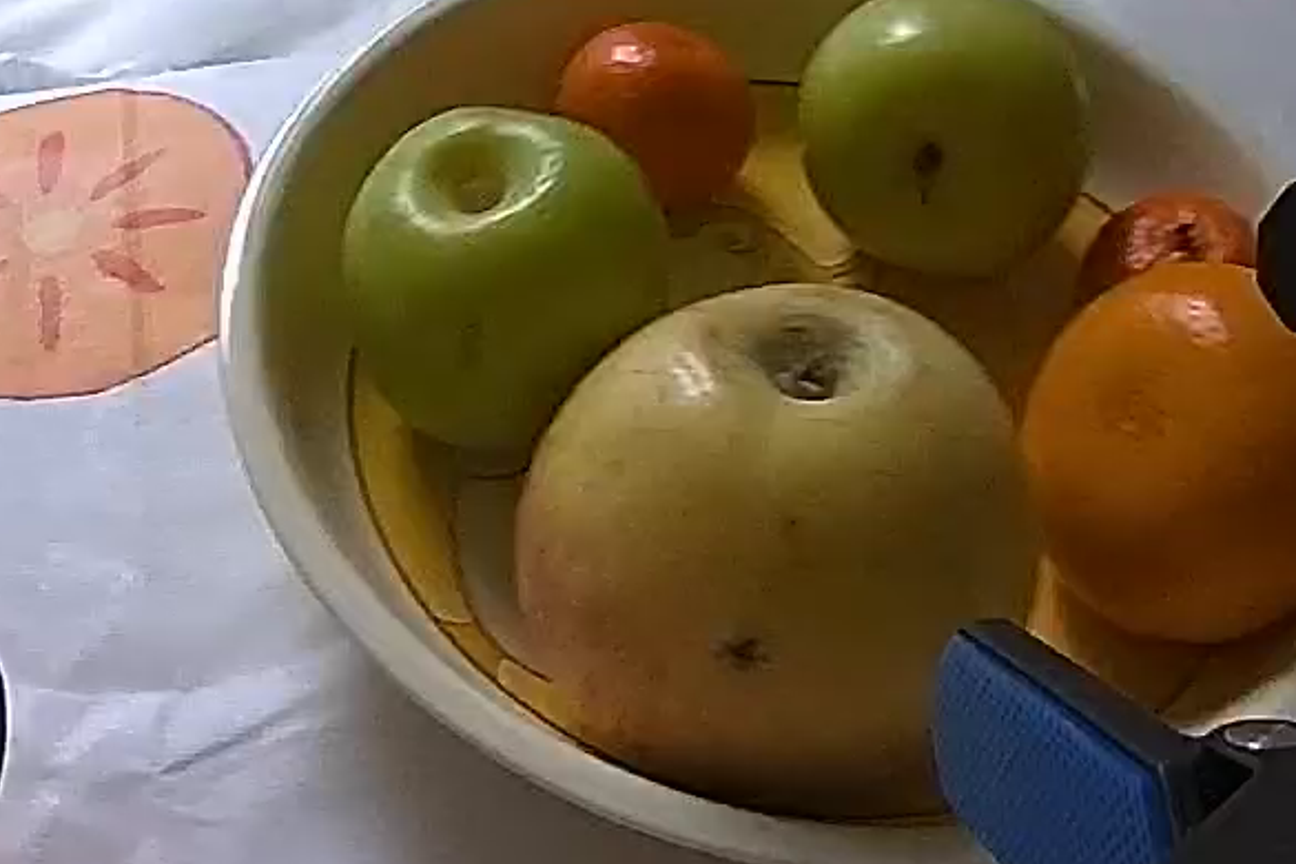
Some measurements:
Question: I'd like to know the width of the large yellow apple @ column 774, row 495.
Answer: 6.7 cm

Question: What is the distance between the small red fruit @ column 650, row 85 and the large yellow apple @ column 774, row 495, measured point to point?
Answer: 11.6 cm

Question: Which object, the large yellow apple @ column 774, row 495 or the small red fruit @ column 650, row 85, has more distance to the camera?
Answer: the small red fruit

